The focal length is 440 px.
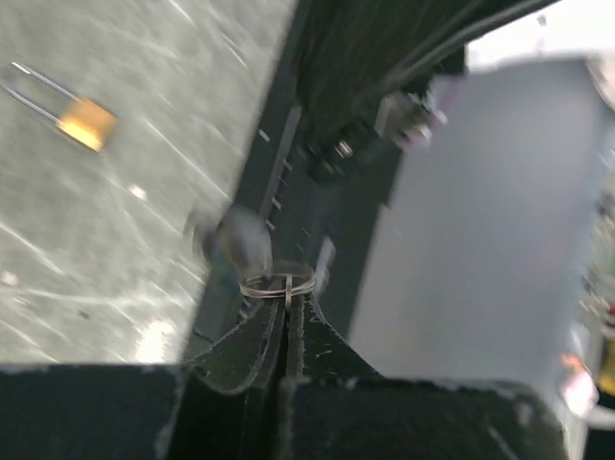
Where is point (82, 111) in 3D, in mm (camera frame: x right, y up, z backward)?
(-163, 86, -321)

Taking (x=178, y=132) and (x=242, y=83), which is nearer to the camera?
(x=178, y=132)

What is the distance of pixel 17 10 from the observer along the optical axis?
311mm

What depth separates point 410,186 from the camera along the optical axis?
47.7 cm

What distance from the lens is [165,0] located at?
0.359 m

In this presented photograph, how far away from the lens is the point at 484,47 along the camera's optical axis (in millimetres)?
308

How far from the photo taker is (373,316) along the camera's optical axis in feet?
1.487

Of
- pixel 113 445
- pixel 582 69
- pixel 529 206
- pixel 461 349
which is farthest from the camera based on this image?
pixel 582 69

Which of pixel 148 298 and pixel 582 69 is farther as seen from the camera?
pixel 582 69

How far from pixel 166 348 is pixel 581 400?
57.5cm

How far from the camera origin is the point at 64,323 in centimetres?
32.4

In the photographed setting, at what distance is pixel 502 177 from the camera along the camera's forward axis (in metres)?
0.550

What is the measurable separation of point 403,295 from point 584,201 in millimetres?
364

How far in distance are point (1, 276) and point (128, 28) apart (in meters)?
0.207

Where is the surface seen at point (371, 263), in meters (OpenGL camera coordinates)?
(0.065, -0.035, -0.452)

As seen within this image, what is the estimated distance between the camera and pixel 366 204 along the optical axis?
44.8 centimetres

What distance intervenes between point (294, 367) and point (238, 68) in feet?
1.170

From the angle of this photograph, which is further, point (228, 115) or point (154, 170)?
point (228, 115)

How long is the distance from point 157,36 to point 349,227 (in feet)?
0.783

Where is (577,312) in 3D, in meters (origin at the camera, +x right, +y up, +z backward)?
(0.395, -0.120, -0.633)

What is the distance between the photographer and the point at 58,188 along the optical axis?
0.322 meters

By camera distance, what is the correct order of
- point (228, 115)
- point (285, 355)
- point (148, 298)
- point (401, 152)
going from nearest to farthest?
point (285, 355) < point (148, 298) < point (228, 115) < point (401, 152)

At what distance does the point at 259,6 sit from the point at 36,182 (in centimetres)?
24.0
